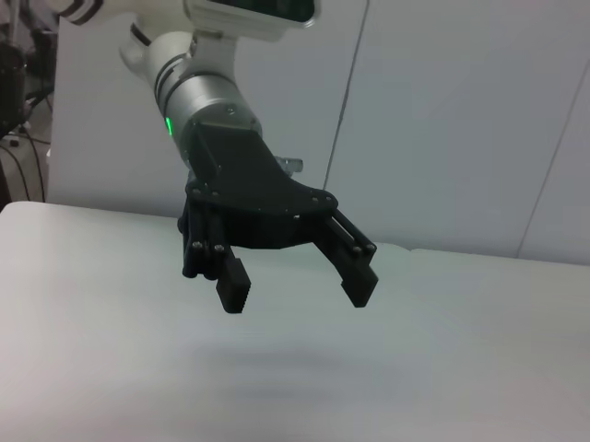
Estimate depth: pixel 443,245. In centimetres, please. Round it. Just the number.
97
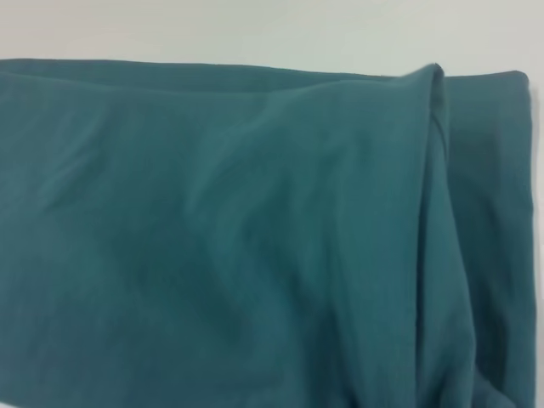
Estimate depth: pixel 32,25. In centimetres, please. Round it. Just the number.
43
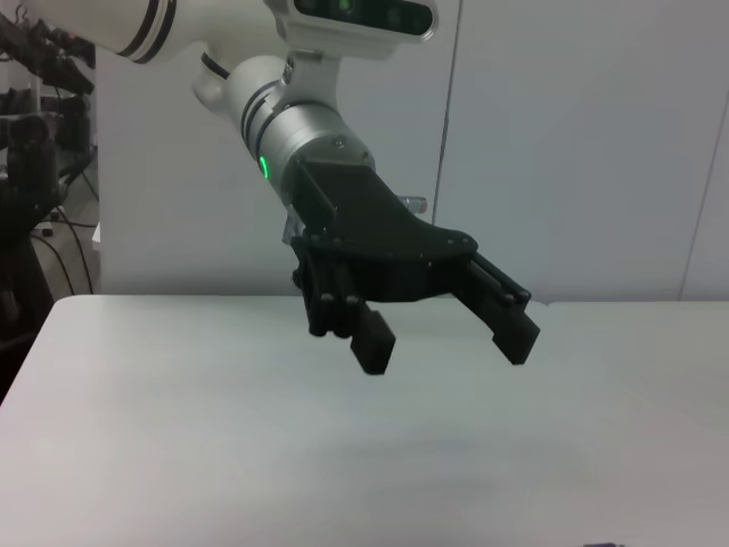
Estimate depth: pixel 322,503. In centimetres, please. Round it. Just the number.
45
